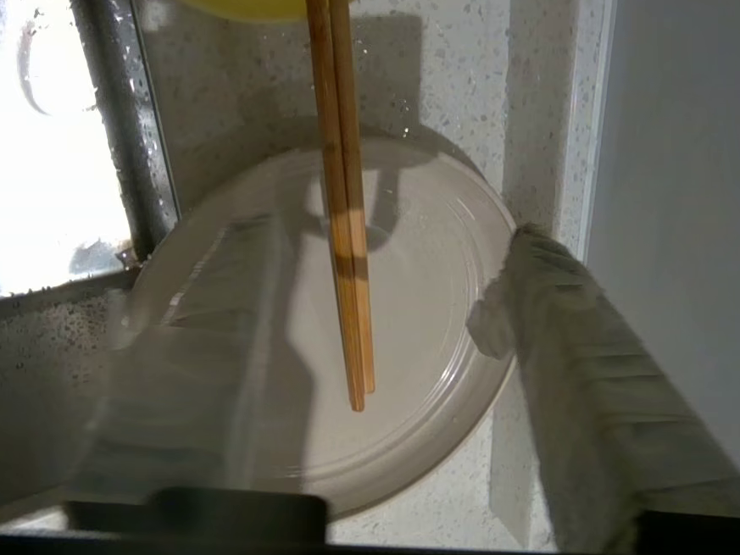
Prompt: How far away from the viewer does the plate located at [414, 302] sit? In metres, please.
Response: Approximately 0.275 metres

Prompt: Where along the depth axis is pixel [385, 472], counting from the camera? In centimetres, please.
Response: Approximately 30.0 centimetres

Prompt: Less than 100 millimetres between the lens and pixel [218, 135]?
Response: No

